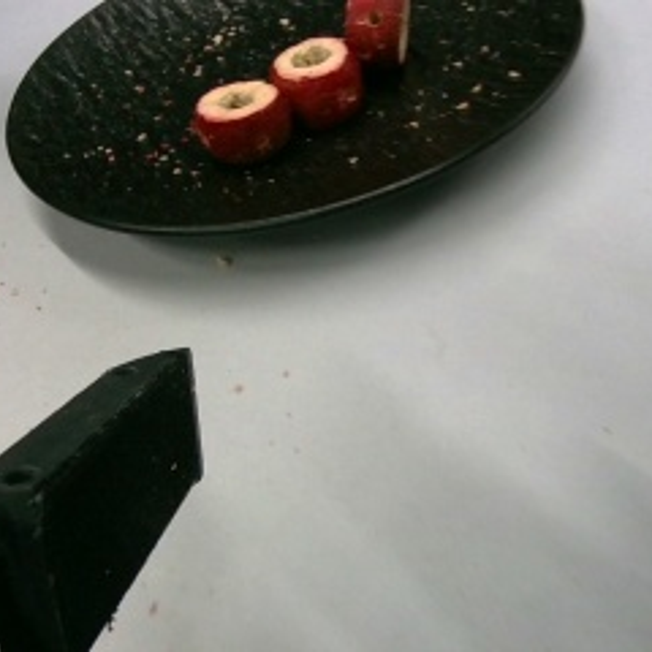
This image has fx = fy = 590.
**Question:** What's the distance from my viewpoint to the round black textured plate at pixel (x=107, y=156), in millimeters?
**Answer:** The camera is 196 mm from the round black textured plate at pixel (x=107, y=156).

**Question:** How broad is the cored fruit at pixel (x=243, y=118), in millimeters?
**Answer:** roughly 29 mm

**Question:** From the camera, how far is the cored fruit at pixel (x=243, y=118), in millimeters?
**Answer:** About 174 mm.

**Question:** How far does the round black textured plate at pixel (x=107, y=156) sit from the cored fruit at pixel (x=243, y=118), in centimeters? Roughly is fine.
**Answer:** approx 6 cm

